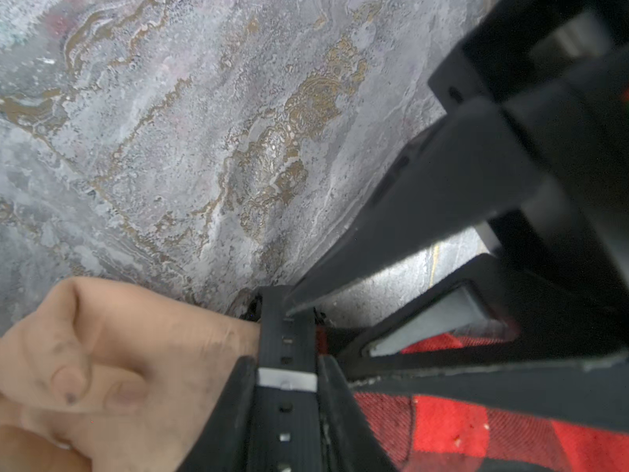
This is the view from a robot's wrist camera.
### How far is pixel (282,414) from me, looking through this camera? Roughly is fine. Tell me briefly.
Its depth is about 0.07 m.

### What's the as-the-crow-flies distance from pixel (418,115) to pixel (214,356)? Roughly is fine. Tell me briefly.
About 0.17 m apart.

### Seen from the camera, which is farther off, pixel (283,113) or pixel (214,356)? Tell me briefly.
Pixel (283,113) is deeper.

